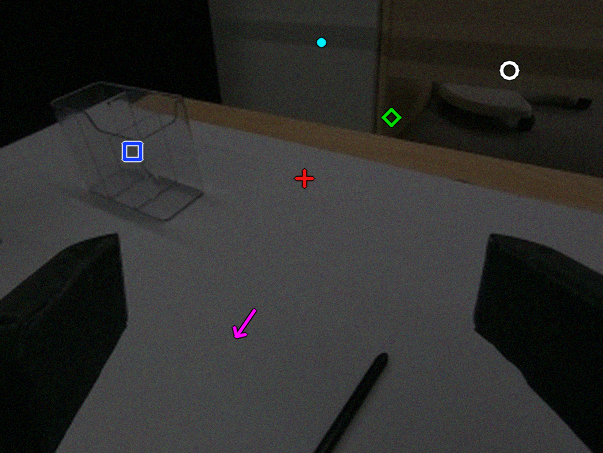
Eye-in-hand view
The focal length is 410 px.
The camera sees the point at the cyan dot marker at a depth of 1.48 meters.
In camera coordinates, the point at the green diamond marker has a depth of 1.64 meters.
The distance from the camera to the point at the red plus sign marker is 0.42 meters.
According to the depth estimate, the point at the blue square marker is 0.33 meters from the camera.
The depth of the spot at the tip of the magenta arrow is 0.27 meters.
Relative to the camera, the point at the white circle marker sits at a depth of 1.30 meters.
